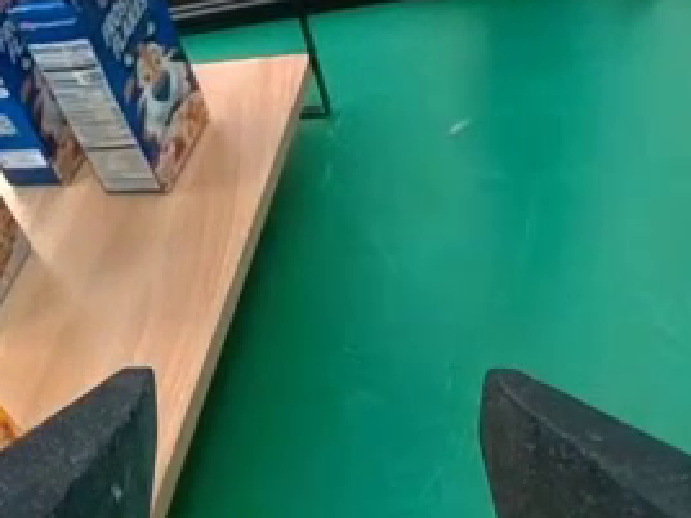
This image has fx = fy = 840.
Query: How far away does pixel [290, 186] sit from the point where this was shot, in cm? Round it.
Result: Somewhere near 50 cm.
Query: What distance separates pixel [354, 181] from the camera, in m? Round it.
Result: Maybe 0.50 m.
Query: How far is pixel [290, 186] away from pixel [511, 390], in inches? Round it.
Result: Roughly 16 in in a straight line.
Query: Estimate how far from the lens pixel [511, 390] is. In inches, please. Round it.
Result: Its depth is about 4 in.
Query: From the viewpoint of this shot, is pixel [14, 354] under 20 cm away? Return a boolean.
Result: false
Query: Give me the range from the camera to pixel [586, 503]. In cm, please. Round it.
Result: The depth is 8 cm.
